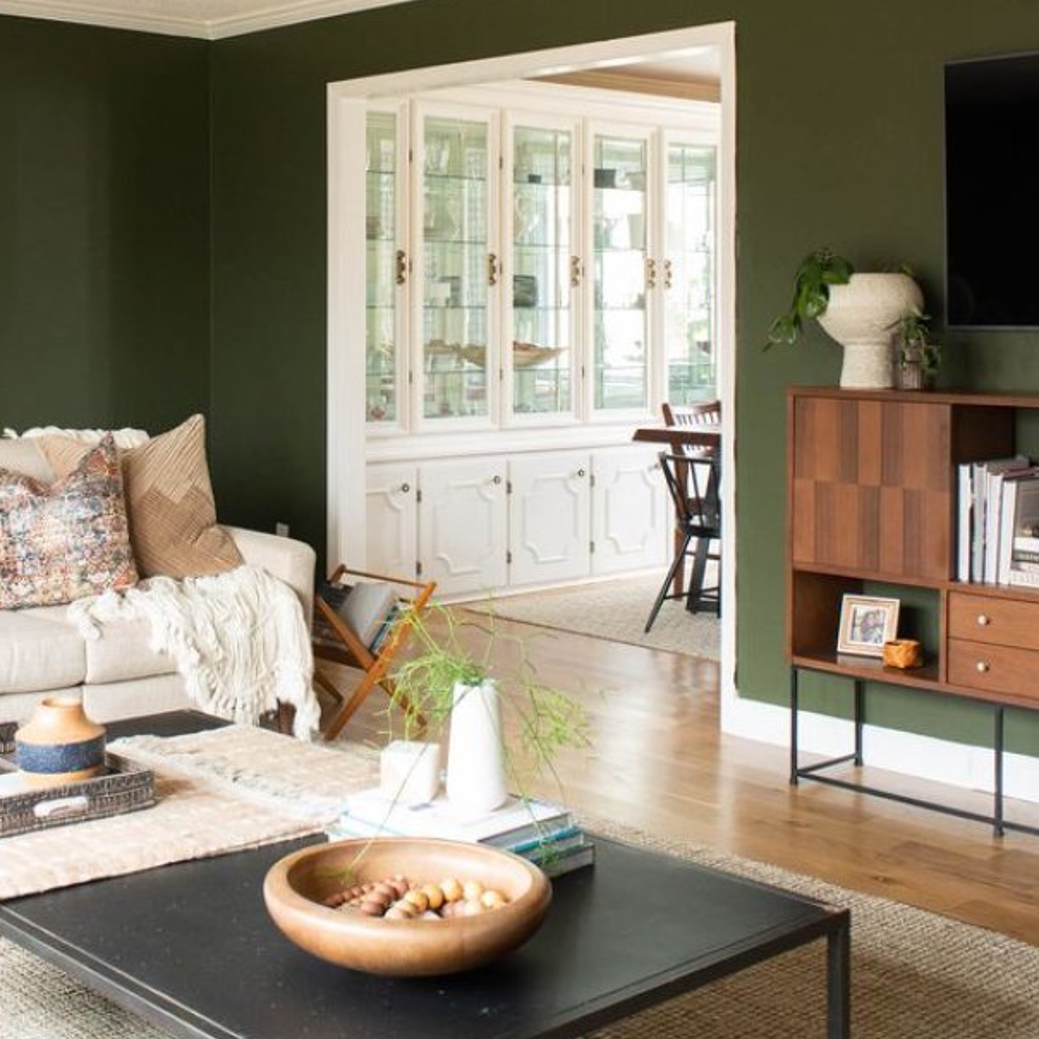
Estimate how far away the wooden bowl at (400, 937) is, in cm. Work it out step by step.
Endpoints: (264, 903), (550, 903)
Real span ~ 37.5 cm
Apparent span = 550 - 264 = 286 px
Focal length ~ 1720 px
Distance = focal length * real span / apparent span = 1720 * 37.5 / 286 = 225.5 cm
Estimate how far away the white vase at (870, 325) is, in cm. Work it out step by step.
Endpoints: (870, 272), (870, 390)
Real span ~ 31.7 cm
Apparent span = 390 - 272 = 118 px
Distance = focal length * real span / apparent span = 1720 * 31.7 / 118 = 462.1 cm
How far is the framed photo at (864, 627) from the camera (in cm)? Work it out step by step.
Endpoints: (873, 596), (866, 659)
Real span ~ 17.5 cm
Apparent span = sqrt((873 - 866)**2 + (659 - 596)**2) = 63 px
Distance = focal length * real span / apparent span = 1720 * 17.5 / 63 = 477.8 cm
